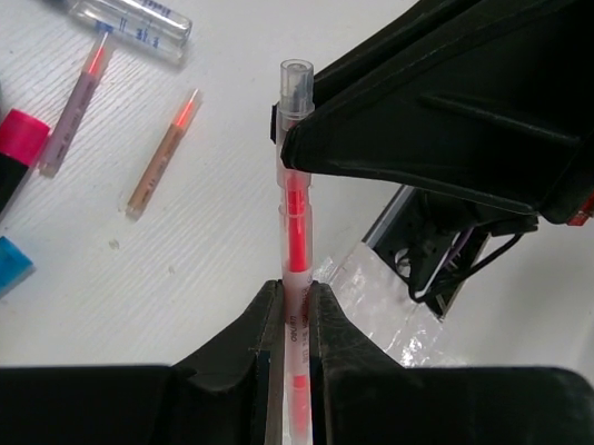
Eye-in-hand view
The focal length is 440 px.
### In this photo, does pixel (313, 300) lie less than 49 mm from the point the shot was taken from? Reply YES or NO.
NO

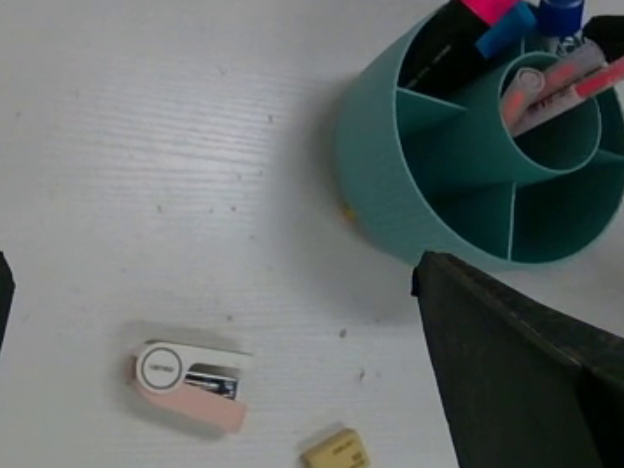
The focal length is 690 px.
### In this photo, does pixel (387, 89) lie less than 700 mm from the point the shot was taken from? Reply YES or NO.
YES

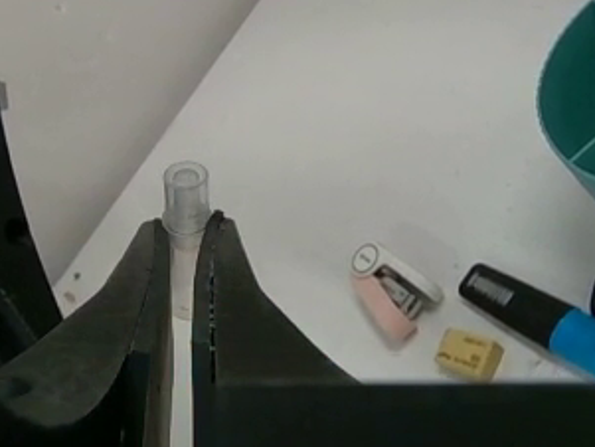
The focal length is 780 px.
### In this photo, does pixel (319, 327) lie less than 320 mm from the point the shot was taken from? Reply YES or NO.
NO

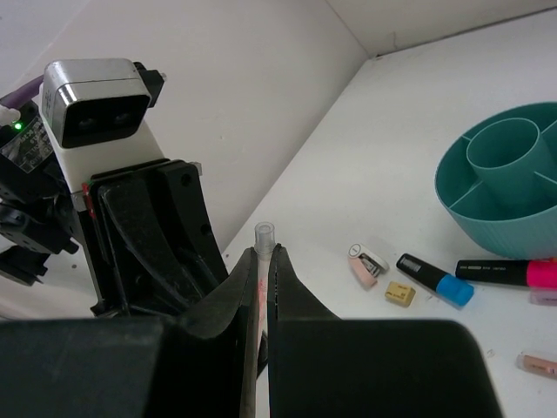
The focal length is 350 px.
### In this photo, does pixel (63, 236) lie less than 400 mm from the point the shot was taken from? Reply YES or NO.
YES

